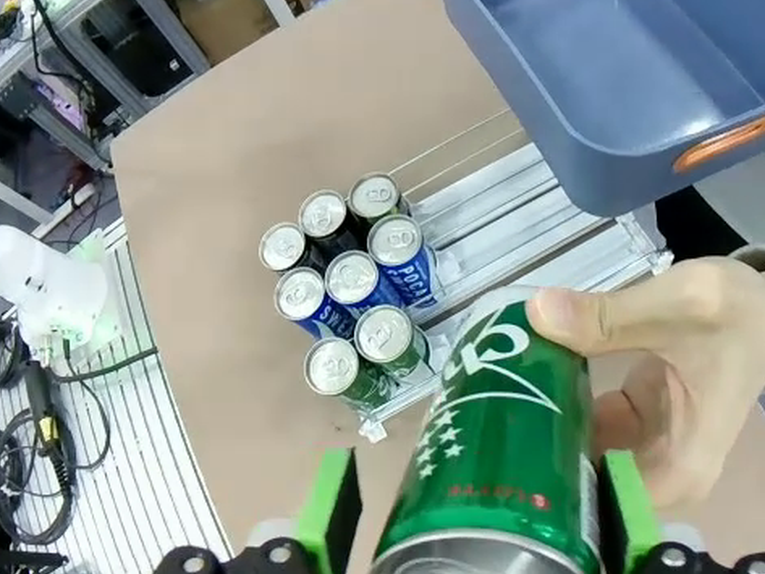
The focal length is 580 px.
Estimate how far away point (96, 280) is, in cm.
85.6
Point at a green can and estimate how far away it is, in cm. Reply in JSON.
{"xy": [502, 471], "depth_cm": 11.0}
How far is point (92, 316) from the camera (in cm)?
84.8
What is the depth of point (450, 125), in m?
0.72
